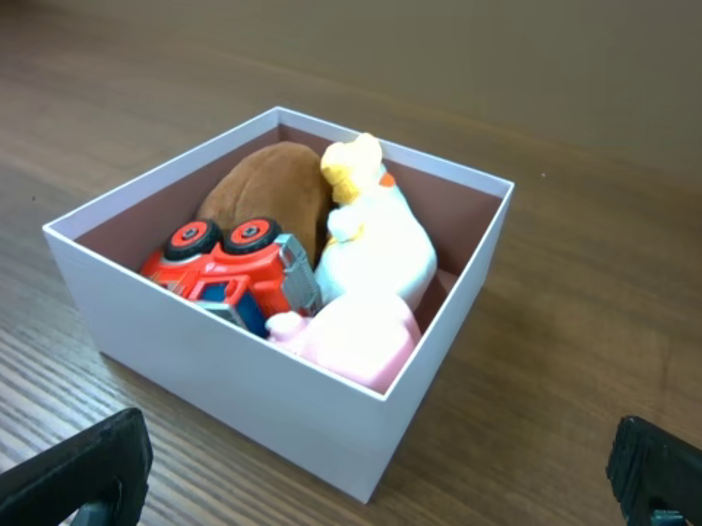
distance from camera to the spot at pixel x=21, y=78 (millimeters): 609
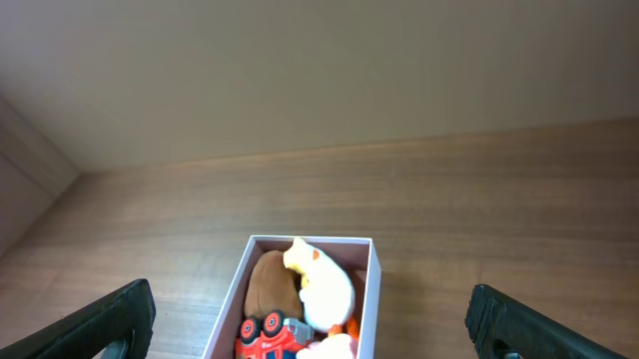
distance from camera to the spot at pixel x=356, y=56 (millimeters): 589
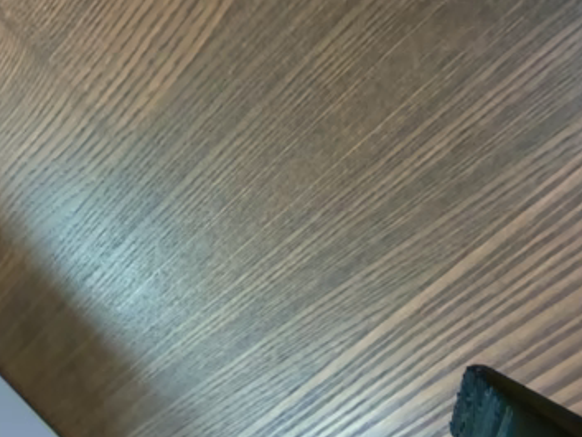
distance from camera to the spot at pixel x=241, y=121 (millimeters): 196
